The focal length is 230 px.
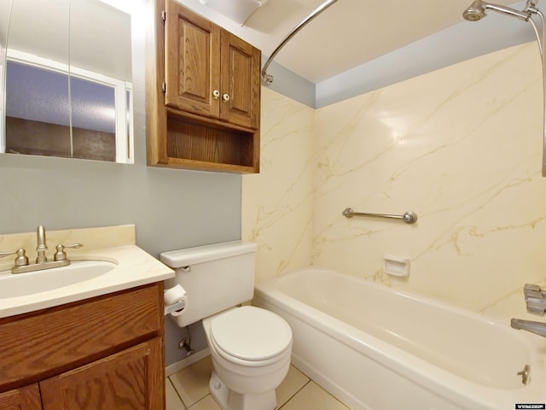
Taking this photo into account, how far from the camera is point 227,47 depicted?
1194 mm

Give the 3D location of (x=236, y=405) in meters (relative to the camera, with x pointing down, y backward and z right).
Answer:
(0.96, -1.10, -0.17)

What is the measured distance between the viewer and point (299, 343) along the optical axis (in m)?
1.38

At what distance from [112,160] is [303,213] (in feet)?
4.82

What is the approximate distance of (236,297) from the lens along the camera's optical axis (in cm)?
138

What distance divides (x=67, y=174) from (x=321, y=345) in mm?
1477

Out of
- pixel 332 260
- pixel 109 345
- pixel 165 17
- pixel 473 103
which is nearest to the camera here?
pixel 109 345

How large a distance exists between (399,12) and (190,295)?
196cm

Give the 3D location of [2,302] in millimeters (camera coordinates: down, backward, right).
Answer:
(225, -530, -625)

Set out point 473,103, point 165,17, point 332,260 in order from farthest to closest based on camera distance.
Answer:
point 332,260
point 473,103
point 165,17

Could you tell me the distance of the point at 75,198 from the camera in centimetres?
99

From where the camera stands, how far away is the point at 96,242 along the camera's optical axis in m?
1.03

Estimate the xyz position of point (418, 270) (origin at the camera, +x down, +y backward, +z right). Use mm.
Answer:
(449, -1581, 1001)

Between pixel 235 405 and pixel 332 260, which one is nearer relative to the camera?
pixel 235 405

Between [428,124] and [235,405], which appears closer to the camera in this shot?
[235,405]

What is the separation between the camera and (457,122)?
1401 mm

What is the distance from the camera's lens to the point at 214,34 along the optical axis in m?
1.14

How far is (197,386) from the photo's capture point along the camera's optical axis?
1282 millimetres

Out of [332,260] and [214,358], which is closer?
[214,358]

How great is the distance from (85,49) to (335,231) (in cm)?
193

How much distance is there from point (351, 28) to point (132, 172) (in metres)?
1.56

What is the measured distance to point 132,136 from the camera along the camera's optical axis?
1113 millimetres

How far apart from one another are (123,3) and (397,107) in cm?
170
